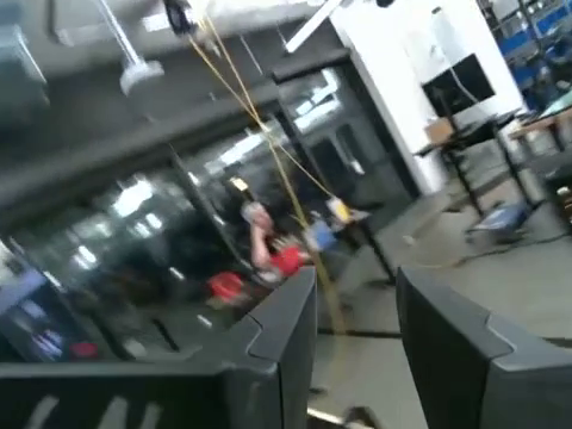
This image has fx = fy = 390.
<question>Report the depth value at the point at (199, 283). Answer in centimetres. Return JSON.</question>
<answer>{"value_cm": 409.2}</answer>
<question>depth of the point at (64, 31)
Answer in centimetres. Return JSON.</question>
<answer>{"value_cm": 326.8}</answer>
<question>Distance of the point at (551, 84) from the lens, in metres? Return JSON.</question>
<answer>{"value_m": 3.983}</answer>
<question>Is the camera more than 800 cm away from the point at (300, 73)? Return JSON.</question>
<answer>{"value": false}</answer>
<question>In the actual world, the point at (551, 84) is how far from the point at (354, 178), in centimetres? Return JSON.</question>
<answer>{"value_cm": 246.8}</answer>
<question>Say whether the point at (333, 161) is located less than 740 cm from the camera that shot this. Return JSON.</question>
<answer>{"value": true}</answer>
